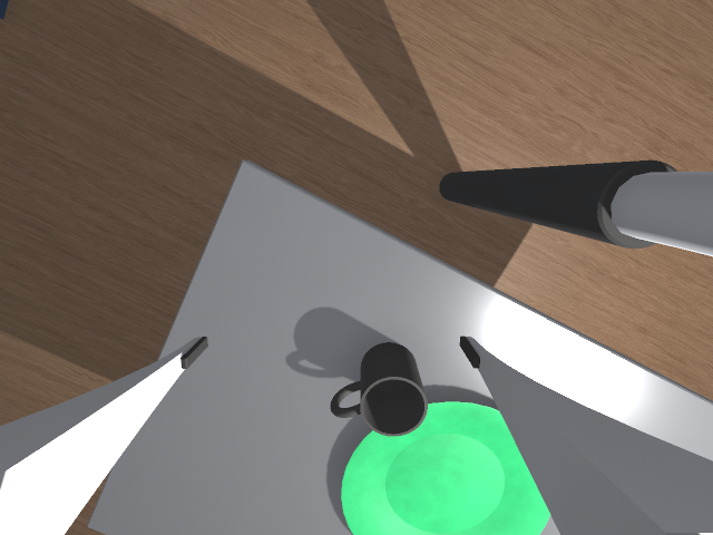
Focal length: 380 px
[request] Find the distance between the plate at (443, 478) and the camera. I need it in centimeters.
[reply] 48.2
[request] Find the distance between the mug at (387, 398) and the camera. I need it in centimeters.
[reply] 44.3
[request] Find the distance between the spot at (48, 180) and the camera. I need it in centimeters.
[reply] 120.4
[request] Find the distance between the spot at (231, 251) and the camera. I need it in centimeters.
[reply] 42.2
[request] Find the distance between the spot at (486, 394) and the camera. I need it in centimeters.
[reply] 45.8
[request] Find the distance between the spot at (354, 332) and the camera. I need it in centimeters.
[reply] 44.2
